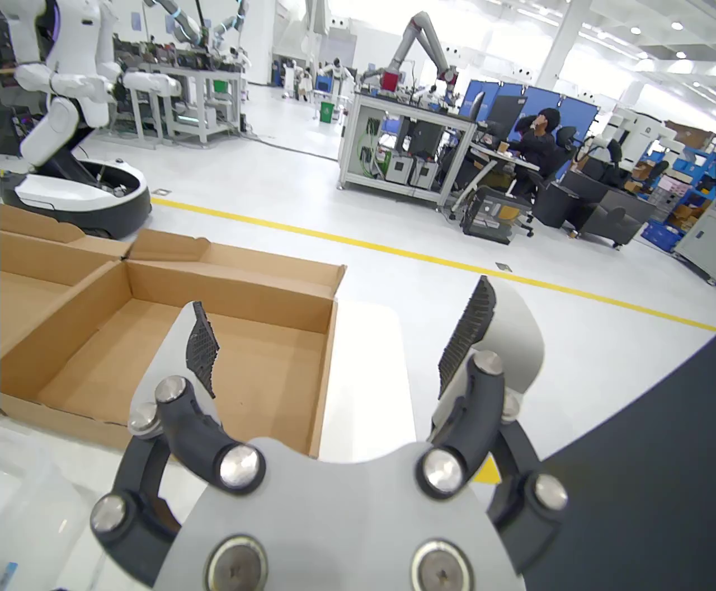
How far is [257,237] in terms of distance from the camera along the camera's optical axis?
1.91 metres

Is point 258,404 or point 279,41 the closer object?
point 258,404

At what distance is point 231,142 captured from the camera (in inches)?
136.76

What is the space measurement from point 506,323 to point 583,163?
16.425 ft

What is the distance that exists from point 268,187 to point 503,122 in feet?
7.67

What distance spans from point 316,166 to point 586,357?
125.66 inches

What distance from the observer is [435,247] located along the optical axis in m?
2.27

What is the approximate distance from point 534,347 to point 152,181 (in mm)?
2932

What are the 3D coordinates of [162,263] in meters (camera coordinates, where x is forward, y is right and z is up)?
(0.406, -0.270, 0.034)

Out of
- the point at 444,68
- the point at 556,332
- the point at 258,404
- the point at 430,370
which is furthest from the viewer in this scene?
the point at 444,68

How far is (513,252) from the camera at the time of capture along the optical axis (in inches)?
98.34

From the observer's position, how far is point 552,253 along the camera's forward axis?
2.67 m

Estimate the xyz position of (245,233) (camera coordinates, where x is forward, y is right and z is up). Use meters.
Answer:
(1.929, -0.689, 0.379)

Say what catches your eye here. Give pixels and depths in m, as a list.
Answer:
- white table [369, 364]: 0.394 m

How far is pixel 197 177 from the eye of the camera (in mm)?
2485

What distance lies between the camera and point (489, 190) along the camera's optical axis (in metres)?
2.48

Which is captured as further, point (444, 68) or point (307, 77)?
point (307, 77)

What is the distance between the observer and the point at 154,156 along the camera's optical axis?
2.71 m
